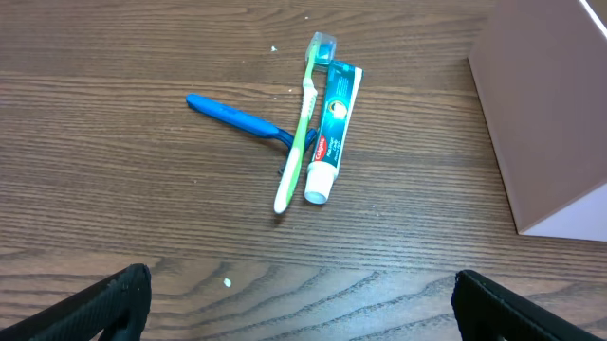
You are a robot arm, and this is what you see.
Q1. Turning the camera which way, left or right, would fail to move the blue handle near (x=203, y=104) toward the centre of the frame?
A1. Right

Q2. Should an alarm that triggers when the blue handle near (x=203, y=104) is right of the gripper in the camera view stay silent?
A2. Yes

